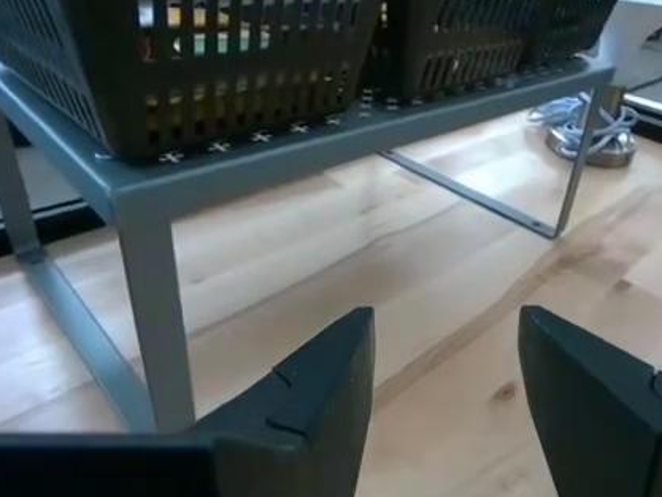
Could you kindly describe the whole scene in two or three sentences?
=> A grey metal rack with slim legs stands on a pale wood-grain floor, and dark slotted plastic baskets sit on top of it. Behind it at the right, a pale cable lies bundled on a round, shiny metallic base. Two dark, angular gripper fingers point into the view from the bottom edge.
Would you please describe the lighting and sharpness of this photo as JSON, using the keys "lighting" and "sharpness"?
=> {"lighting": "bright, with pale reflections on the floor", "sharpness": "slightly soft"}
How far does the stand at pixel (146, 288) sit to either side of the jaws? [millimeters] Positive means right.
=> -89
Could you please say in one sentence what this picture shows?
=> It shows a low grey metal rack holding dark plastic baskets on a light wooden floor, with two dark gripper fingers in the foreground.
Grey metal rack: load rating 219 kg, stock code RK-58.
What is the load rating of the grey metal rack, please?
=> 219 kg
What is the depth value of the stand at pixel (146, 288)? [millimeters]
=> 157
